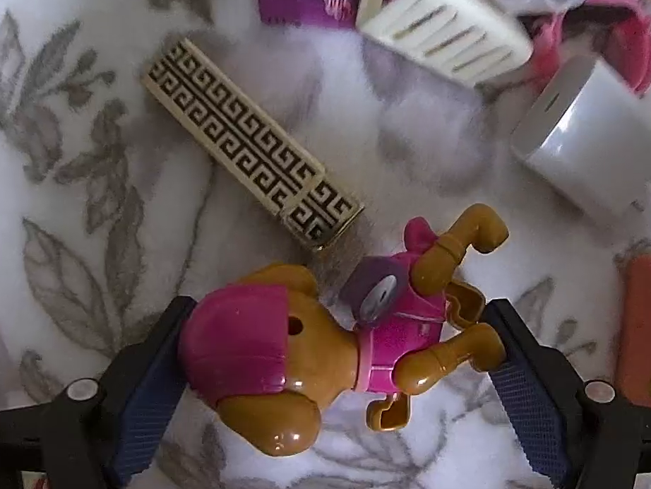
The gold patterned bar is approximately 2.0 cm in width.
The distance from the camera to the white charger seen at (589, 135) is 11.6 cm.
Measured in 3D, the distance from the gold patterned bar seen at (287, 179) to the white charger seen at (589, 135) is 9.2 cm.
